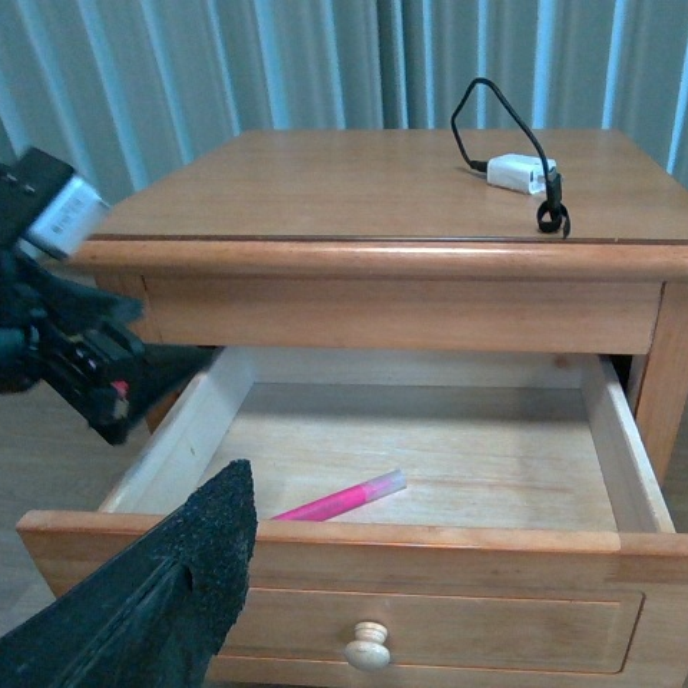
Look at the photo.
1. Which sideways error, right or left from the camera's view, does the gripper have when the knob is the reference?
right
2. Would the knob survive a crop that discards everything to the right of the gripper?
yes
